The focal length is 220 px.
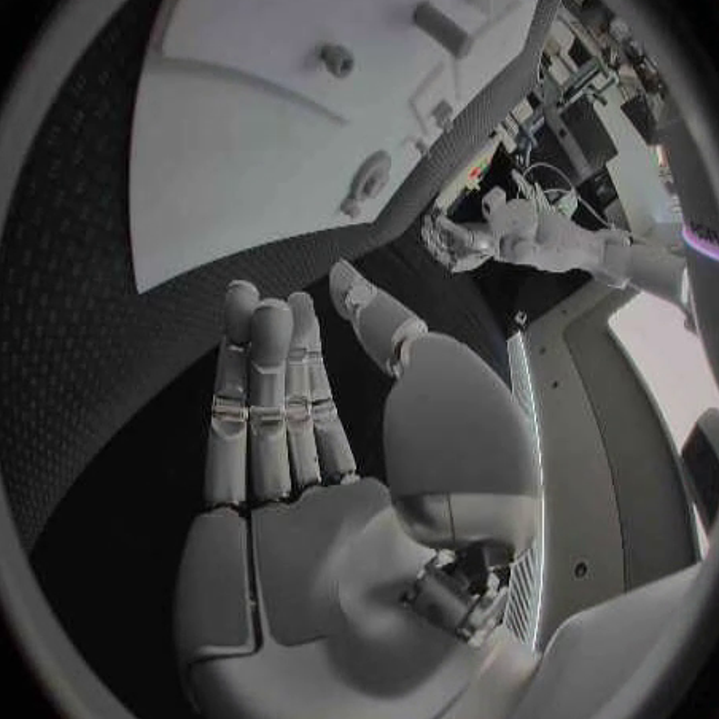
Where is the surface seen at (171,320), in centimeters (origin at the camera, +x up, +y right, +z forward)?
(2.6, -16.0, 13.8)

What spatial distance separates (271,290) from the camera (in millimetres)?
266

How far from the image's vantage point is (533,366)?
184.2cm

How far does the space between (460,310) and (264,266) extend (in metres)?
1.846

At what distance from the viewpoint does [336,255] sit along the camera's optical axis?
376 millimetres

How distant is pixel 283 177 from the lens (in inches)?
5.20

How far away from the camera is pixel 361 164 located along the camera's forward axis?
0.196 metres

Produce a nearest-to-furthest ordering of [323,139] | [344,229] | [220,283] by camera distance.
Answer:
[323,139], [220,283], [344,229]

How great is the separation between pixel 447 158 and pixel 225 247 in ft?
1.665

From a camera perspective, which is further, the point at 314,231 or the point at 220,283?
the point at 314,231

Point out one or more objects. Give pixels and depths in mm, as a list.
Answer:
- board (239, 153): 87 mm
- disc (366, 174): 202 mm

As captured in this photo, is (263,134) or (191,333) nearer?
(263,134)

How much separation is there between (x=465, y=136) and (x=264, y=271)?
482 millimetres

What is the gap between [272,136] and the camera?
96 mm

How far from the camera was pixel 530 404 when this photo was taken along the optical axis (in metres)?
1.688

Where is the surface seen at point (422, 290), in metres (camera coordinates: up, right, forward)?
(0.400, 0.455, 1.468)

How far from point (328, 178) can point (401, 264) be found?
1354 mm

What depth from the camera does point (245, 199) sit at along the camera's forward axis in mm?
120
